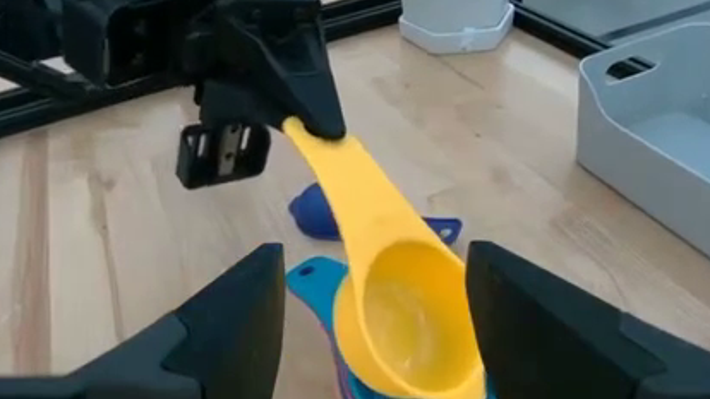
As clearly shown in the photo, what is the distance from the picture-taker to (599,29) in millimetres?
2434

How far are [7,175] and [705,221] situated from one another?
0.565 metres

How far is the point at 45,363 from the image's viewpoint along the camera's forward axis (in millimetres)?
342

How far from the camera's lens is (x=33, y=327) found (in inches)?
14.30

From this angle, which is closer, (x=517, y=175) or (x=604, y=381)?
(x=604, y=381)

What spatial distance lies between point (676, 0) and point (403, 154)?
268.3 centimetres

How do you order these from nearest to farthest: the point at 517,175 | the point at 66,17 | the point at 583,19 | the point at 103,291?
the point at 66,17, the point at 103,291, the point at 517,175, the point at 583,19

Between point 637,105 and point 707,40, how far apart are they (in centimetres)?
7.0

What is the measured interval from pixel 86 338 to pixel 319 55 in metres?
0.242

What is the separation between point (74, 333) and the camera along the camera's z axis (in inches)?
14.12

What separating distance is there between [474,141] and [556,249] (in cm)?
13.3

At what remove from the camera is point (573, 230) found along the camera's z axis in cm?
39.8

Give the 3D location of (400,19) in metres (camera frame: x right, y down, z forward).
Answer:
(0.052, -0.208, 0.635)

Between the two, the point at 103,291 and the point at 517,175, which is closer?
the point at 103,291

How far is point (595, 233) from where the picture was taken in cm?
39.5

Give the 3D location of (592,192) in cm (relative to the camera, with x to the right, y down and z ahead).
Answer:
(17.6, -0.6, 42.5)

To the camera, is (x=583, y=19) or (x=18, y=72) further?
(x=583, y=19)

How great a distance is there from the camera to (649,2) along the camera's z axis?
8.486 ft

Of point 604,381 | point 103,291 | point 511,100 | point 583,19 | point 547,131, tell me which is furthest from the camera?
point 583,19

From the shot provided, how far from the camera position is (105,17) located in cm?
23.7

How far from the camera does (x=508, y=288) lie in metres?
0.088

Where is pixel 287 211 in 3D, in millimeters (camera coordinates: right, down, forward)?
(-54, 9, 436)

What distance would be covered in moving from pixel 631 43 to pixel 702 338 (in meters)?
0.229
